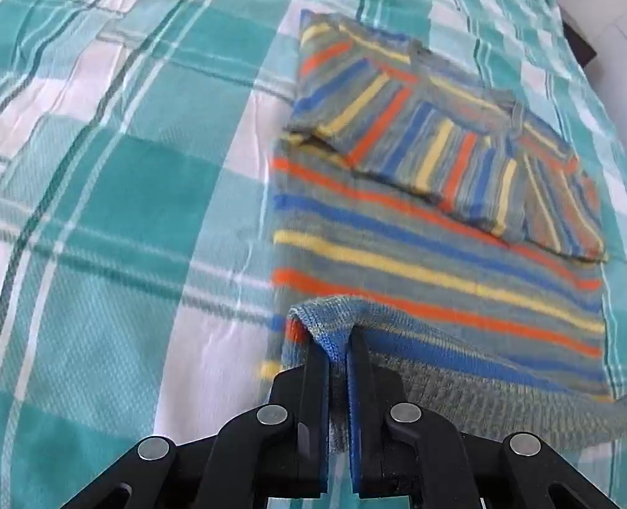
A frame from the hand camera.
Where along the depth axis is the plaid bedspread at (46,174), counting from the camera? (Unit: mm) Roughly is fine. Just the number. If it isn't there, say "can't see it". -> 186
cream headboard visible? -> no
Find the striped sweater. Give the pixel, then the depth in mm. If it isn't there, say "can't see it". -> (439,224), 286 mm
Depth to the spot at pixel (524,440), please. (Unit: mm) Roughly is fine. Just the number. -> 67
